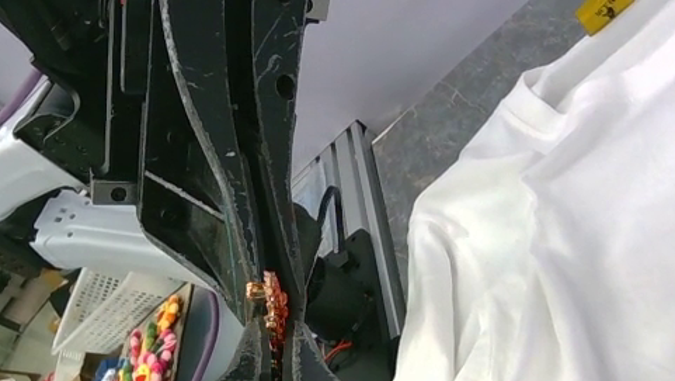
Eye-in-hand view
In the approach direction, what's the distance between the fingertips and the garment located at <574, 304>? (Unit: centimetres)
11.1 centimetres
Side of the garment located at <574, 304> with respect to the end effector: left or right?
Right
